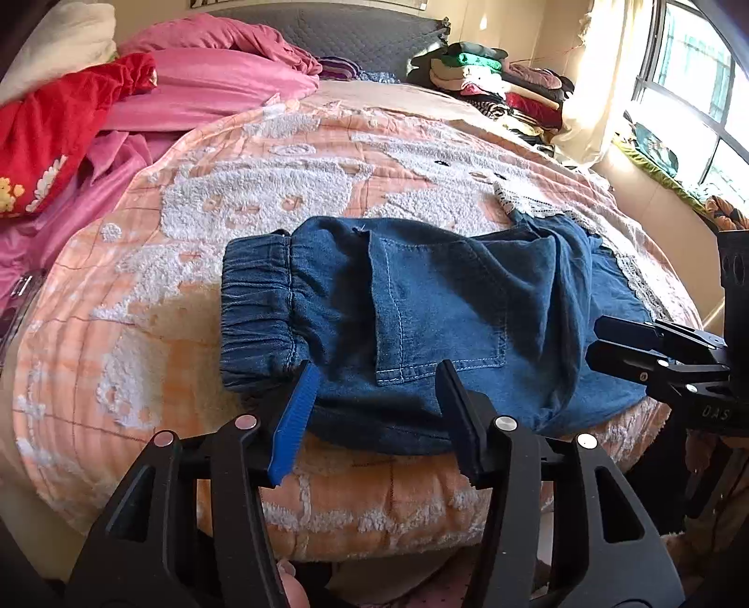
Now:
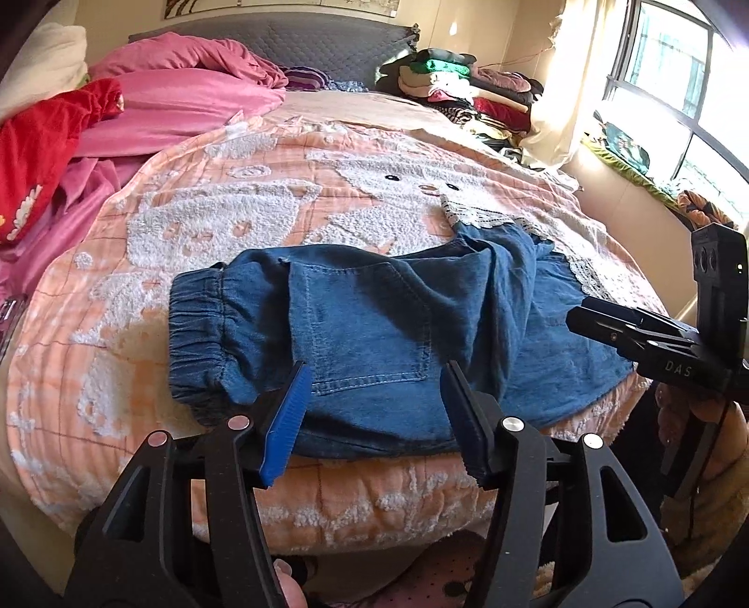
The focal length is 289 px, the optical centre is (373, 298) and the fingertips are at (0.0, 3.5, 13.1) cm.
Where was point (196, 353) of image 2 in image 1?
[257, 333]
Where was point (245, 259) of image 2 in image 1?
[313, 226]
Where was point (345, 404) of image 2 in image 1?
[435, 391]
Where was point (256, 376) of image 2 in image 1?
[328, 362]
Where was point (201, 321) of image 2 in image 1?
[264, 294]
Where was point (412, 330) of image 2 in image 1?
[489, 314]
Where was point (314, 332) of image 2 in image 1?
[399, 310]
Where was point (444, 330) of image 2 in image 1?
[520, 316]
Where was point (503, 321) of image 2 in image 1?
[571, 310]
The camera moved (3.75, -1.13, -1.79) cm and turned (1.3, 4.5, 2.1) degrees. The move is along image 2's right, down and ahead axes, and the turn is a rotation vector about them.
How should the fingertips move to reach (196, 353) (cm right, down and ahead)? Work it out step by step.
Match in image 1: (257, 333)
Lens distortion: too large to triangulate
Depth ≈ 13.7 cm
Right of the camera ≈ -9.8 cm
Down from the camera ≈ 3.1 cm
Offset = (right, down, depth) - fingertips = (-9.8, 3.1, 13.7) - (0.0, 3.5, 13.1) = (-9.8, -0.4, 0.6) cm
Between the fingers? no
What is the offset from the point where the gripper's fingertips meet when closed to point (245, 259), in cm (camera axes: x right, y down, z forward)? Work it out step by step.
Match in image 1: (313, 226)
Lens distortion: too large to triangulate
Depth ≈ 18.4 cm
Right of the camera ≈ -8.8 cm
Down from the camera ≈ -2.7 cm
Offset = (right, down, depth) - fingertips = (-8.8, -2.7, 18.4) - (0.0, 3.5, 13.1) = (-8.8, -6.2, 5.3) cm
Between the fingers? no
